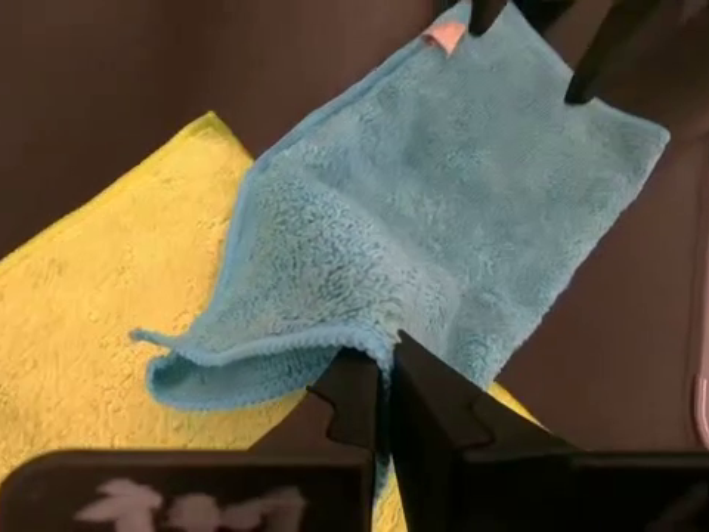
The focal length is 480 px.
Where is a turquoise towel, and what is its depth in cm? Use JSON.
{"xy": [433, 201], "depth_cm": 22.4}
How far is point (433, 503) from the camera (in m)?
0.069
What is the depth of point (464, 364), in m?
0.196
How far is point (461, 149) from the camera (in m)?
0.237
